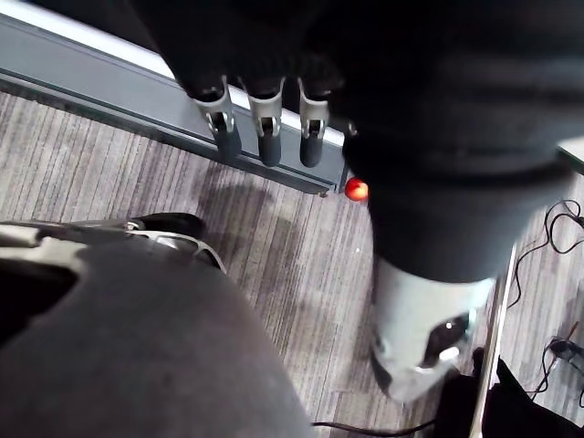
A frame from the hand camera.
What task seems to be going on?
Unclear; no task is plain to see.

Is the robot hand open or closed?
It looks open.

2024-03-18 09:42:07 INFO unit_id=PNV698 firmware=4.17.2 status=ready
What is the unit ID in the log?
PNV698

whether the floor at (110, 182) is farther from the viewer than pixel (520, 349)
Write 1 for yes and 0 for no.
0

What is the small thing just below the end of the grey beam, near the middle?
It is a small, round, shiny red object.

